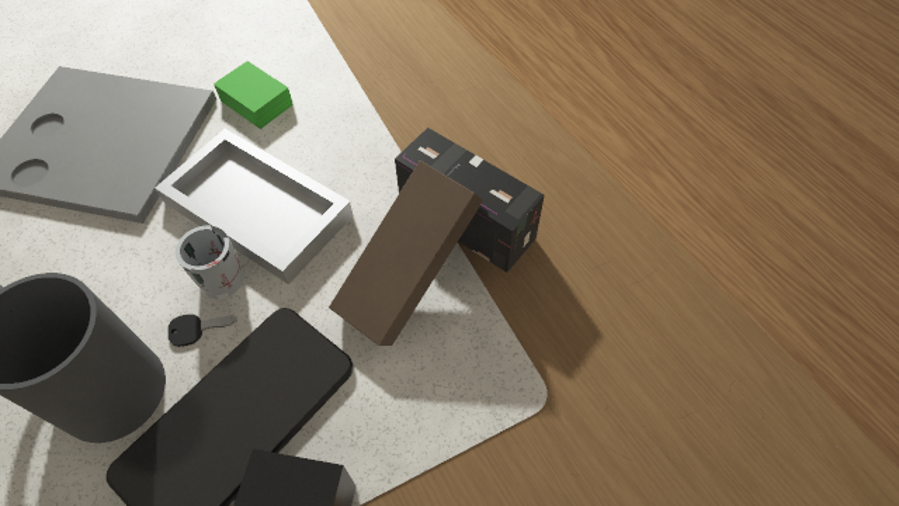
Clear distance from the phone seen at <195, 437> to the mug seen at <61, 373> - 1 cm
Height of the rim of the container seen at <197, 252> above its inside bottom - 4 cm
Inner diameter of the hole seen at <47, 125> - 3 cm
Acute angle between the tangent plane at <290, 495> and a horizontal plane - 0 degrees
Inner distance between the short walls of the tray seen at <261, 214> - 12 cm
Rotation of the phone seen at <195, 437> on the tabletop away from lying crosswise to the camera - 51 degrees
